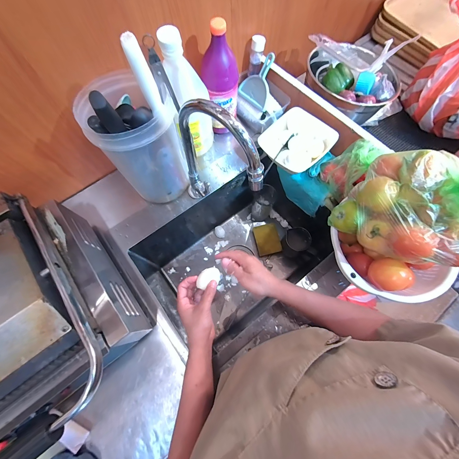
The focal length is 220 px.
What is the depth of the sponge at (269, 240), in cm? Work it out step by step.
Opposite edges: (263, 224), (271, 254)
Real span ≈ 10.3 cm
Apparent span = √((271 − 263)² + (254 − 224)²) = 31 px
Distance from the camera = focal length × real span / apparent span = 220 × 10.3 / 31 = 73.1 cm
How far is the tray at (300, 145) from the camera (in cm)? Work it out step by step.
Opposite edges: (273, 161), (320, 120)
Real span ≈ 15.7 cm
Apparent span = √((320 − 273)² + (161 − 120)²) = 62 px
Distance from the camera = focal length × real span / apparent span = 220 × 15.7 / 62 = 55.7 cm
